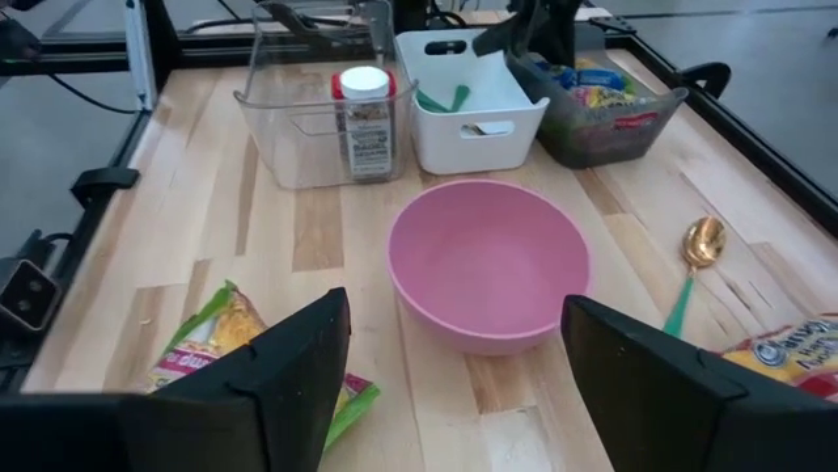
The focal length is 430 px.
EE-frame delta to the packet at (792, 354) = right by 10.0 inches; down by 4.9 inches; forward by 6.1 inches
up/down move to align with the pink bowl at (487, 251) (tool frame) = down by 3.3 inches
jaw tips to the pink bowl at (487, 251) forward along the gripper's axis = 9.8 inches
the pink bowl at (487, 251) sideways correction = right by 1.9 inches
